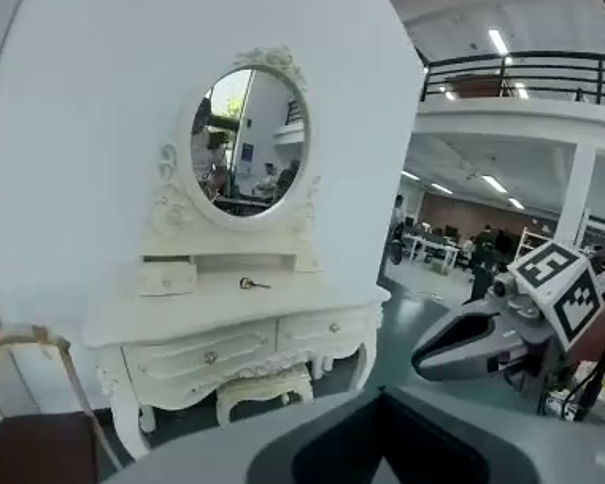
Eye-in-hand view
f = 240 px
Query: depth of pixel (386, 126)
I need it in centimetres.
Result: 138
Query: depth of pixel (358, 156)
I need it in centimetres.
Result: 133
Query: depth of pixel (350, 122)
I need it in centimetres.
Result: 124
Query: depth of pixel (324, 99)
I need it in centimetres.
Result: 112
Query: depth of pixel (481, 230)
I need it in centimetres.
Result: 447
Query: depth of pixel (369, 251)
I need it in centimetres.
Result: 158
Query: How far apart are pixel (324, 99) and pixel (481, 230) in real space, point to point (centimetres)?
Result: 517
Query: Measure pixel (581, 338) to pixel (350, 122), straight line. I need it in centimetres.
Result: 134
